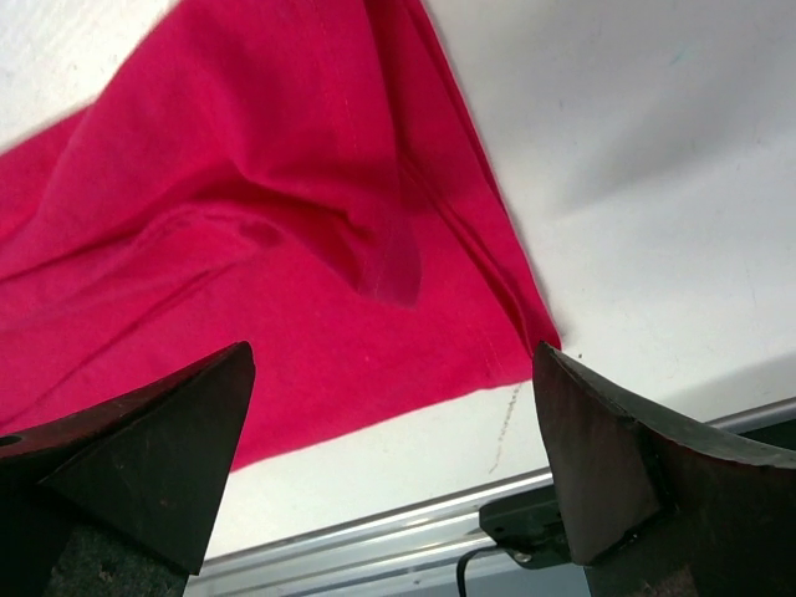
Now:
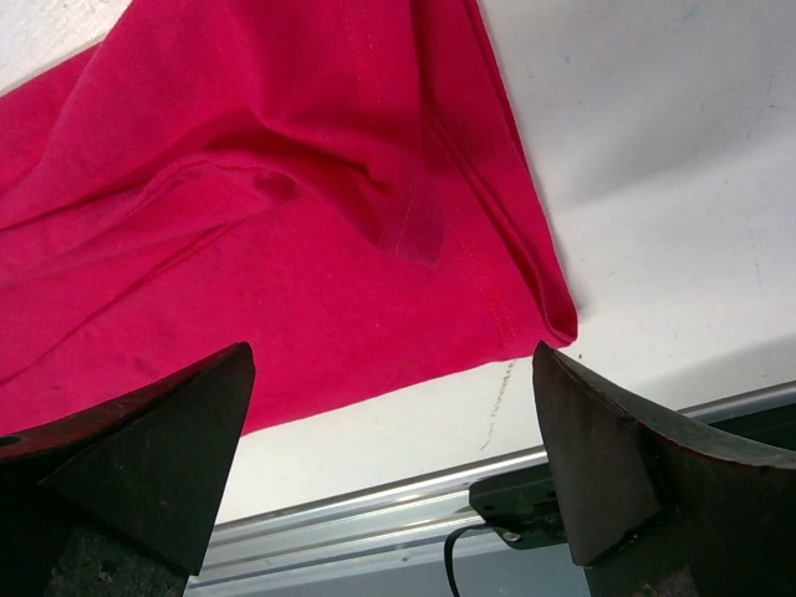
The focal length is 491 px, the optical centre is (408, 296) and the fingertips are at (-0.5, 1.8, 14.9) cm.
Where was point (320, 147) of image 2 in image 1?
[301, 196]
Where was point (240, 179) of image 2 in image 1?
[226, 227]
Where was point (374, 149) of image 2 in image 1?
[353, 197]
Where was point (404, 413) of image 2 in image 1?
[410, 440]
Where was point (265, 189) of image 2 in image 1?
[250, 236]
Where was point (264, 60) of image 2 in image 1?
[248, 119]
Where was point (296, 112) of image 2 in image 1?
[277, 165]
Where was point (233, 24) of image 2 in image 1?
[214, 87]
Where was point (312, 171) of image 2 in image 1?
[294, 218]
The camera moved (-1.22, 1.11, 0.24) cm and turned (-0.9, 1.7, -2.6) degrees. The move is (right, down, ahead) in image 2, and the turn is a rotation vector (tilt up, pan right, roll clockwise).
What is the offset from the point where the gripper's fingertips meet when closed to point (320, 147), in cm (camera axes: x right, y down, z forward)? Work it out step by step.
Same point in image 1: (301, 196)
Lens distortion: small
Corrected for the turn = (301, 196) rotated by (0.9, -1.7, 2.6) degrees = (290, 182)
Parallax in y = 182 - 147 = 35 px
Pixels from centre = 182 - 296 = -114 px
Depth = (focal length * move down - pixels from centre * move ahead) / parallax = (491 * 1.11 - (-114) * 0.24) / 35 = (545.01 - (-27.36)) / 35 = 572.37 / 35 = 16.4 cm
Right of the camera = (x - centre x) * depth / focal length = (320 - 408) * 16.4 / 491 = -2.9 cm
Down from the camera = (y - centre y) * depth / focal length = (147 - 296) * 16.4 / 491 = -5.0 cm
From the fingertips = (right, down, depth) - fingertips = (-2.9, -5.0, 16.4) - (-0.5, 1.8, 14.9) = (-2.4, -6.8, 1.5) cm
Would closing now pinch that exact spot? no
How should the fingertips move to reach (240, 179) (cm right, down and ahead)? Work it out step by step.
Same point in image 1: (226, 227)
Lens distortion: small
Corrected for the turn = (226, 227) rotated by (0.9, -1.7, 2.6) degrees = (212, 210)
Parallax in y = 210 - 179 = 31 px
Pixels from centre = 210 - 296 = -86 px
Depth = (focal length * move down - pixels from centre * move ahead) / parallax = (491 * 1.11 - (-86) * 0.24) / 31 = (545.01 - (-20.64)) / 31 = 565.65 / 31 = 18.2 cm
Right of the camera = (x - centre x) * depth / focal length = (240 - 408) * 18.2 / 491 = -6.2 cm
Down from the camera = (y - centre y) * depth / focal length = (179 - 296) * 18.2 / 491 = -4.3 cm
From the fingertips = (right, down, depth) - fingertips = (-6.2, -4.3, 18.2) - (-0.5, 1.8, 14.9) = (-5.7, -6.1, 3.3) cm
Would closing now pinch that exact spot? no
